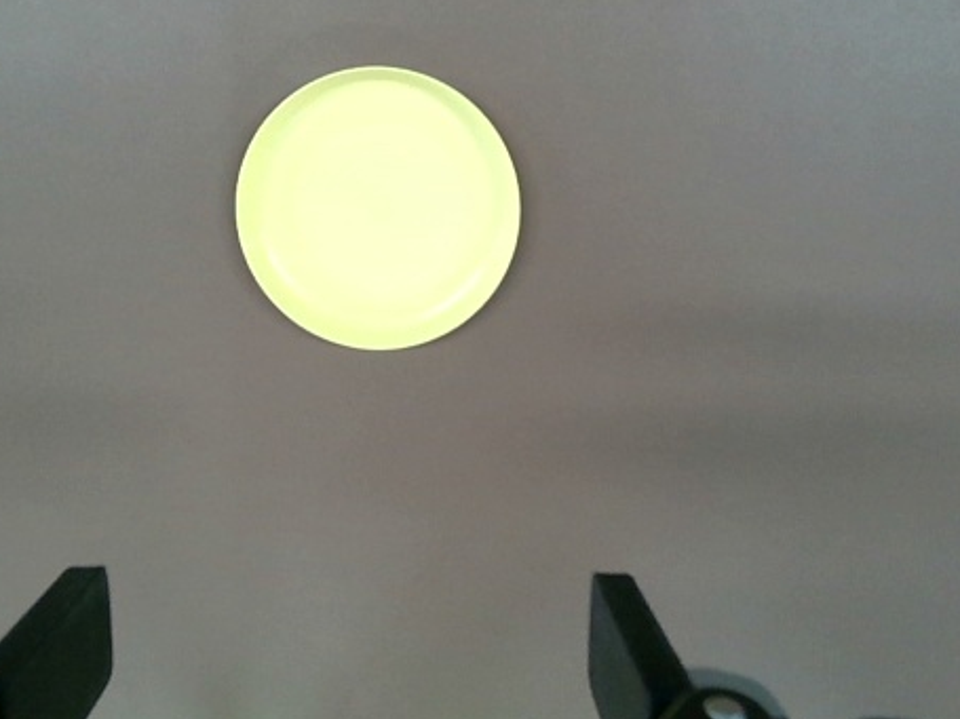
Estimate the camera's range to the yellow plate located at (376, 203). Looks like 54.5 cm.
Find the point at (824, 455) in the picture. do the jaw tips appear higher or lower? The jaw tips are lower in the picture.
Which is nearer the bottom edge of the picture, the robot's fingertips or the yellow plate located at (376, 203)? The robot's fingertips are nearer the bottom of the picture than the yellow plate located at (376, 203).
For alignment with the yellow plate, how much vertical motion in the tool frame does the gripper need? It's 7.7 cm up.
